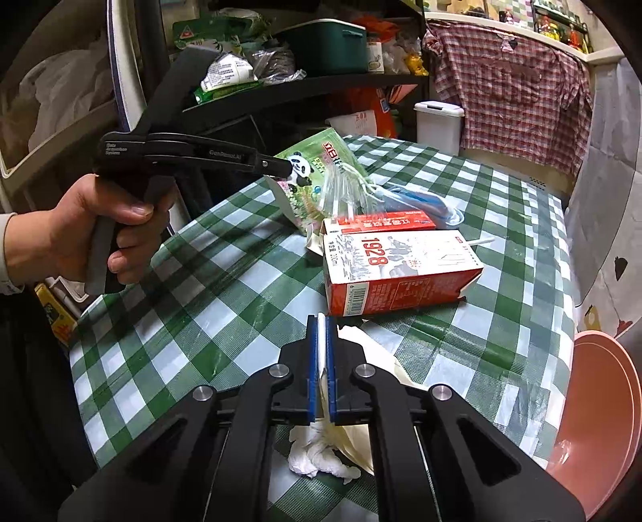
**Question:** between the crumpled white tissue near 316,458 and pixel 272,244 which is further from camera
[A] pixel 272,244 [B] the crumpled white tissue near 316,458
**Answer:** A

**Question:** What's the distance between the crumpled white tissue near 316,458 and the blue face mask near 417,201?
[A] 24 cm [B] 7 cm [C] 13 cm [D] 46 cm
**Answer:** A

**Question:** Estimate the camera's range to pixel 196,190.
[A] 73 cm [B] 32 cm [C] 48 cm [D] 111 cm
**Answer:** B

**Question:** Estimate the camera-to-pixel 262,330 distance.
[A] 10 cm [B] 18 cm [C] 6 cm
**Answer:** B

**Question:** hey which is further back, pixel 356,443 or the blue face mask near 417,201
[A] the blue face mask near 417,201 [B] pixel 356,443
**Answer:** A

